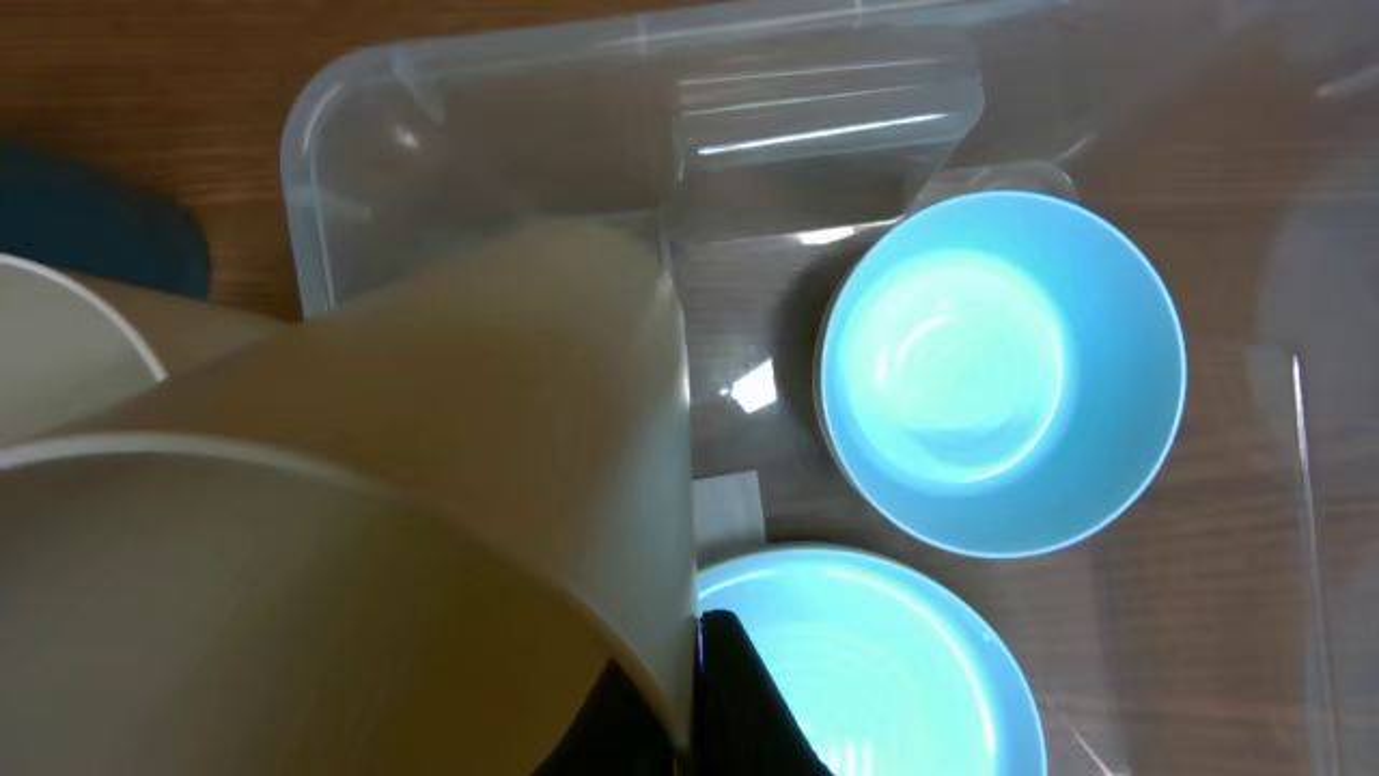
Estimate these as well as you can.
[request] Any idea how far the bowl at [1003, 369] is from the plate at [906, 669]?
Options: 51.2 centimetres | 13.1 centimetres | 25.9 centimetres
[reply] 13.1 centimetres
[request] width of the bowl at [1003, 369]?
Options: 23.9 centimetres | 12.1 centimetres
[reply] 12.1 centimetres
